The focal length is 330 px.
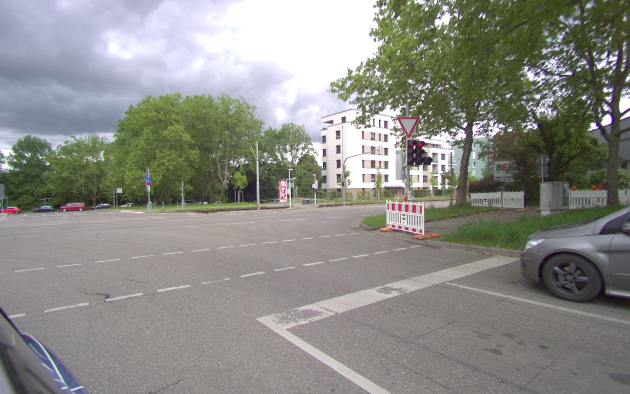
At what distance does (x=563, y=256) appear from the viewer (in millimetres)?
4426

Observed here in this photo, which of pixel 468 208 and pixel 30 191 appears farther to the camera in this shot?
pixel 30 191

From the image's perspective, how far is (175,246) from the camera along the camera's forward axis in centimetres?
944

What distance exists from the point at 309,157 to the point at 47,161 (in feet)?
196

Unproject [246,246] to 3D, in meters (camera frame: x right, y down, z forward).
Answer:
(-1.81, 1.39, 9.26)

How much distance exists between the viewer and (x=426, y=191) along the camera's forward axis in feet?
251

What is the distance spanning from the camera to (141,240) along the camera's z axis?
10892 millimetres

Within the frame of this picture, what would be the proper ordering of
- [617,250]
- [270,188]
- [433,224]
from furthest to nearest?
[270,188] → [433,224] → [617,250]

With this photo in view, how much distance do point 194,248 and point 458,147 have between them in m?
20.1

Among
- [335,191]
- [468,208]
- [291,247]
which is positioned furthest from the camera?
[335,191]

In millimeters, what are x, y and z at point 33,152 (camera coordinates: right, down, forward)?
(-64198, -9866, 75944)

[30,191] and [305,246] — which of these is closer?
[305,246]

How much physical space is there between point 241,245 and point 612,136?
16.2m

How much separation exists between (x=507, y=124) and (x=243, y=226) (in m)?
18.3

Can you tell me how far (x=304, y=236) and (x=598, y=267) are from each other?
8013mm

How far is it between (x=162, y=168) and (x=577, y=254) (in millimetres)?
47347

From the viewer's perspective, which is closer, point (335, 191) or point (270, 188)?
point (335, 191)

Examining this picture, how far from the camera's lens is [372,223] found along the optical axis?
13346mm

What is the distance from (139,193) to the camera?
55.2 metres

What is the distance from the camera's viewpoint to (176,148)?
48397 mm

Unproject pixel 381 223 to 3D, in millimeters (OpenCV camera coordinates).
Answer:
(2939, 1098, 13481)

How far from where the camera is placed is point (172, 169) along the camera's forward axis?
4730 centimetres

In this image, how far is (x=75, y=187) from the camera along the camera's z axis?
72.3 m
